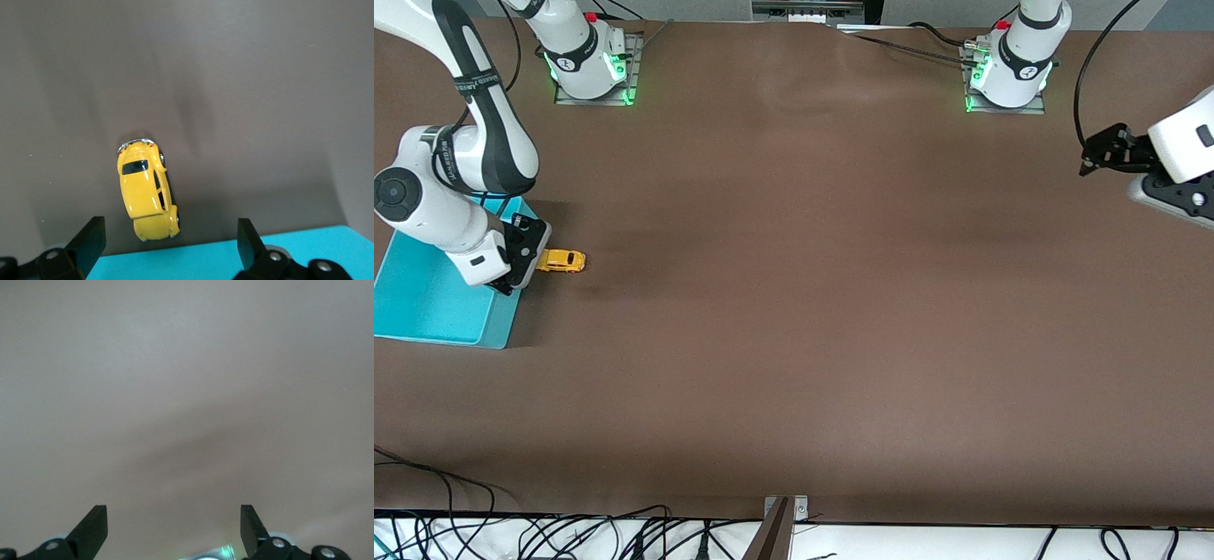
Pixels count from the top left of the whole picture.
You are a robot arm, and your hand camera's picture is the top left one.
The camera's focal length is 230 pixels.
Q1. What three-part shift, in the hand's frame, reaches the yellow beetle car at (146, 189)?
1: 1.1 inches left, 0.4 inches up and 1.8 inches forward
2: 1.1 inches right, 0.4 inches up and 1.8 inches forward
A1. 1

